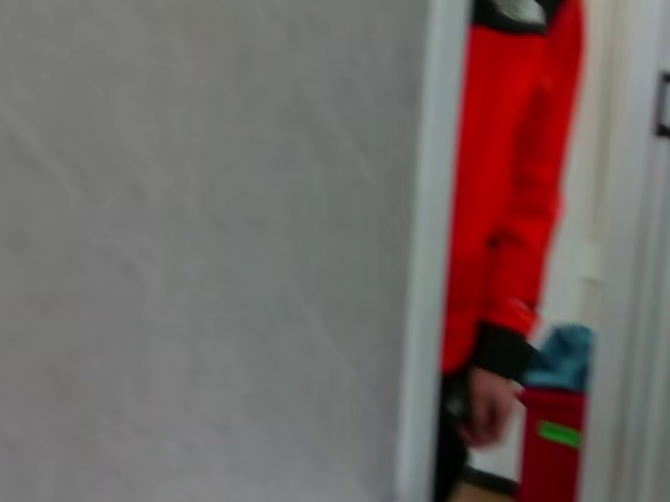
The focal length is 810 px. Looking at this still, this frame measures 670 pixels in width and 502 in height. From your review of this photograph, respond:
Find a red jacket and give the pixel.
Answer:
(509,193)

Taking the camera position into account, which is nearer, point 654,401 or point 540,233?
point 540,233

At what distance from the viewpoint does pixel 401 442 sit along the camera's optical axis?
0.89m

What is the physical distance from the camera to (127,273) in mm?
578

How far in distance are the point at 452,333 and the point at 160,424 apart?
0.52 m

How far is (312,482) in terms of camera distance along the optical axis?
0.78 metres

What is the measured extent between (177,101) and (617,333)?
3.838ft

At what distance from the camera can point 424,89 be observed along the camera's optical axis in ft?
2.75

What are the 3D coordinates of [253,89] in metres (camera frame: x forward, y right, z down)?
(0.652, -0.065, -0.129)

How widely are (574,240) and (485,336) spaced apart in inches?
43.82

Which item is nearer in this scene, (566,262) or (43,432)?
(43,432)

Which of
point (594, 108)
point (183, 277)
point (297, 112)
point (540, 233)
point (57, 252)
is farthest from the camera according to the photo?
point (594, 108)

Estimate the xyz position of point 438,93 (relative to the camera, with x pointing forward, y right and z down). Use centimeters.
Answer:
(85.4, 10.8, -16.4)

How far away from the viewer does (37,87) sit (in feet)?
1.67

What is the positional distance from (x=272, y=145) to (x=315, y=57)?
9.0 cm

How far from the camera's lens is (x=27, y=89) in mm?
504

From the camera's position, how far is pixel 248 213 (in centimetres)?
66.4

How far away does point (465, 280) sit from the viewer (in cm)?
104.5
